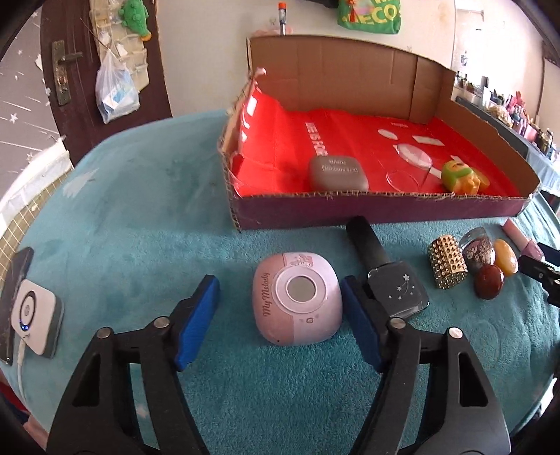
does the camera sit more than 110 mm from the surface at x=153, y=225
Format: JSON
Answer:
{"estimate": true}
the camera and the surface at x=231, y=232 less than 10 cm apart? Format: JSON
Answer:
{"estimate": false}
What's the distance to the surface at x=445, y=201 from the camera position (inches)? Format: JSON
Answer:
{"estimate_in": 4.7}
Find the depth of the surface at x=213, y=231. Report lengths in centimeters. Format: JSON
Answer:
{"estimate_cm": 15.5}
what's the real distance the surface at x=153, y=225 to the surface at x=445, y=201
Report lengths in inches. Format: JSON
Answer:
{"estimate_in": 9.0}
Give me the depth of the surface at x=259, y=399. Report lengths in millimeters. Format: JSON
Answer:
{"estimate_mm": 78}
